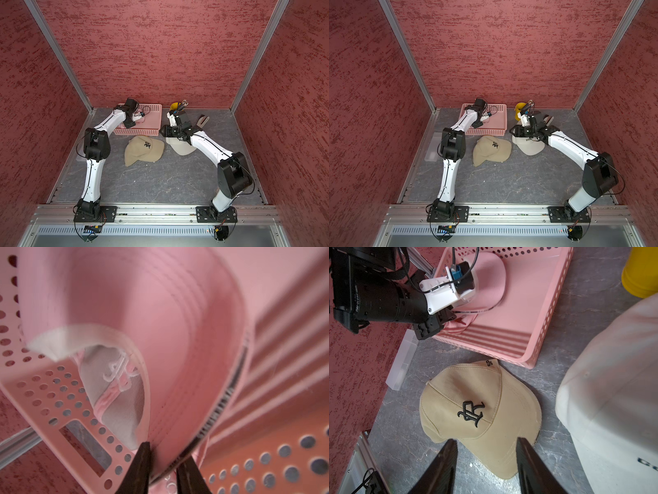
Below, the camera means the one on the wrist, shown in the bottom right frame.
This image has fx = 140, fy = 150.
1. How deep is the white cap located at (621, 374) relative to the fingertips, in the gripper's pointing direction? No need to be exact. Tell me briefly.
Around 4 centimetres to go.
2. What's the lateral misalignment of the white cap located at (621, 374) relative to the jaws? No need to be exact. Tell me briefly.
Roughly 12 centimetres right.
